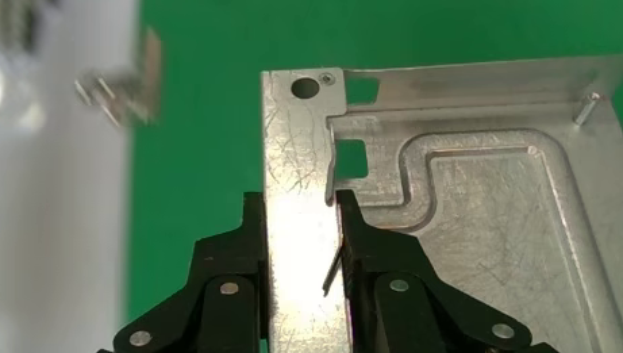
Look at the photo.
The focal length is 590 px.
Depth to the bracket at column 483, row 219, please.
Answer:
0.190 m
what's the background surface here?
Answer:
It's a plain green surface, with a pale grey area along the left side.
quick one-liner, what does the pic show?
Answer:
A black gripper holding the edge of a silver sheet metal part above a green surface.
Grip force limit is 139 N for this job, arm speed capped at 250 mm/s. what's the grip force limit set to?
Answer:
139 N
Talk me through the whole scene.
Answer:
A black two-finger gripper is closed around the raised edge of a scratched, silver sheet metal part with cutouts and a stamped raised outline. The part is over a green surface. On the left there's a blurry pale grey area with a small shiny metal piece at its edge.
